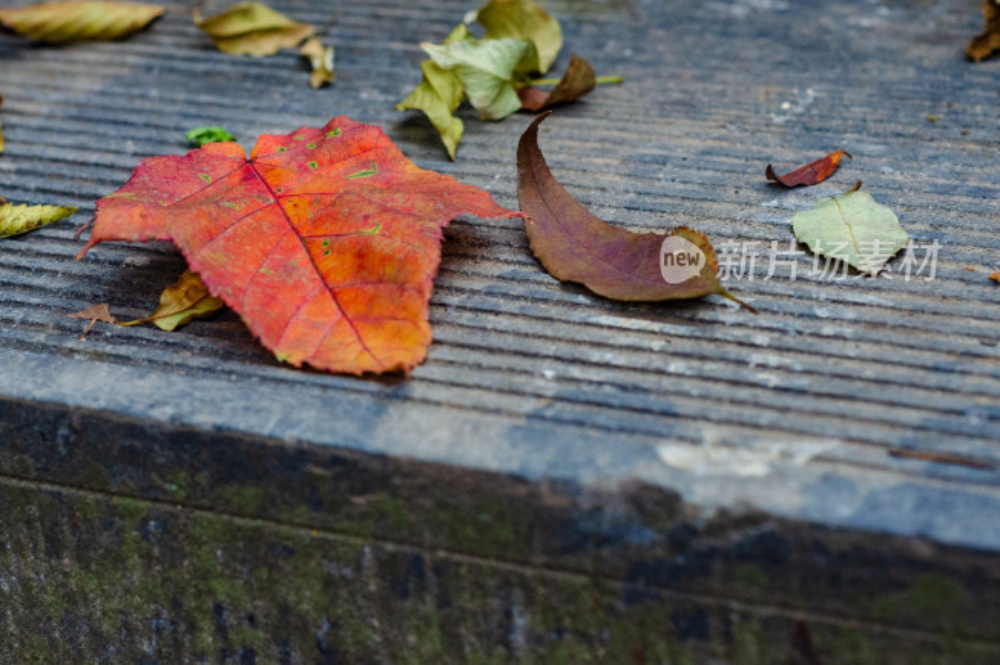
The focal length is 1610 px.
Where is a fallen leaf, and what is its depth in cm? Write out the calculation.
Pixel: (304, 239)
Endpoints: (101, 199), (436, 270)
Size in the image = sqrt((436 - 101)**2 + (270 - 199)**2) = 342 px
Actual size ~ 9.2 cm
Depth = focal length * actual size / size in the image = 1610 * 9.2 / 342 = 43.3 cm
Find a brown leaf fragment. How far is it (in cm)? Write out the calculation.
Pixel: (608, 242)
Endpoints: (519, 193), (752, 310)
Size in the image = sqrt((752 - 519)**2 + (310 - 193)**2) = 261 px
Actual size ~ 7.2 cm
Depth = focal length * actual size / size in the image = 1610 * 7.2 / 261 = 44.4 cm
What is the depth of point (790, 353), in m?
0.420
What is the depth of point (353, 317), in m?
0.417
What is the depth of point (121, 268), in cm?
46.6
